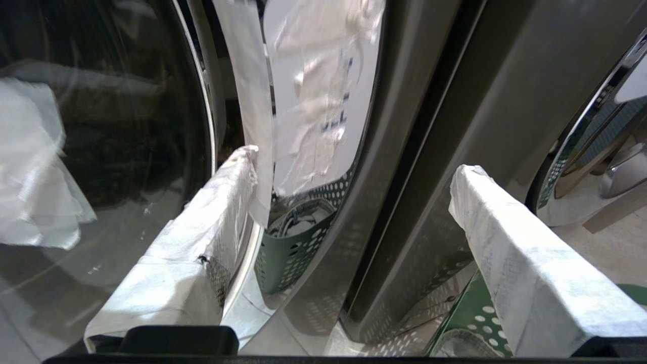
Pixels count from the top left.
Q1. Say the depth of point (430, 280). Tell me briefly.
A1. I'd estimate 360mm.

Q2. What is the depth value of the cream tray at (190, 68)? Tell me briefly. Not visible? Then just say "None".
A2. None

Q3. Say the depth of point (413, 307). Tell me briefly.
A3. About 409mm from the camera.

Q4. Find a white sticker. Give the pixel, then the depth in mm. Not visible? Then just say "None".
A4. (313, 101), 101mm

